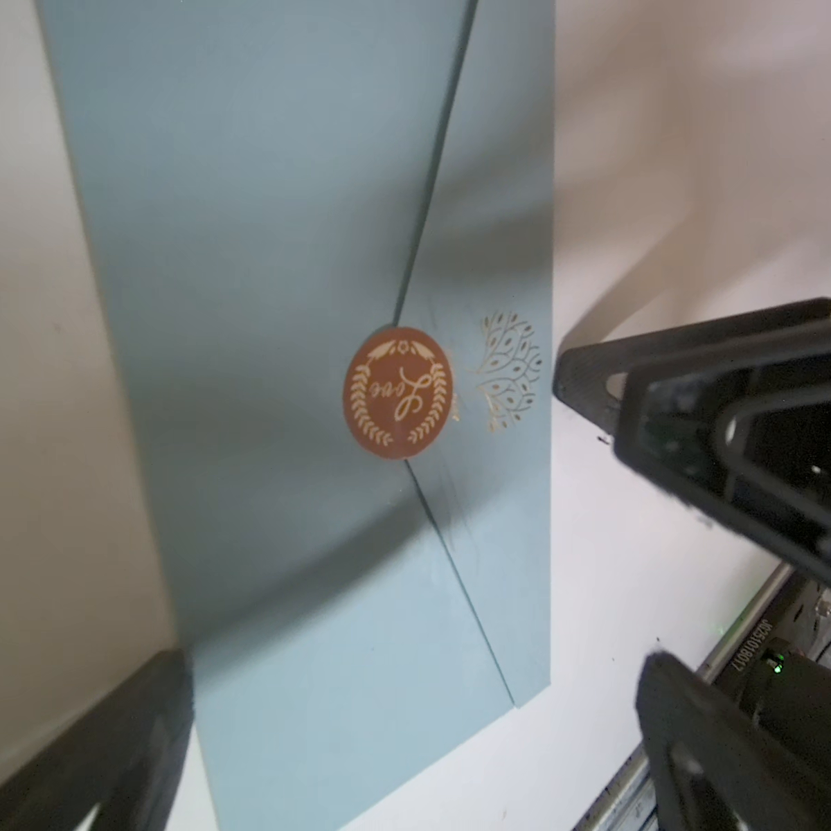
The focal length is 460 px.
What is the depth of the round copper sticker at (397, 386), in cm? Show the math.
True span ≈ 3.1 cm
Edge pixels: (397, 327), (397, 459)
Span in the image = 459 − 327 = 132 px
Depth = focal length × true span / span in the image = 460 × 3.1 / 132 = 10.8 cm
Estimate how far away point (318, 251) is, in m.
0.097
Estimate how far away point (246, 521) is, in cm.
10.0
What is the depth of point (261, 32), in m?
0.083
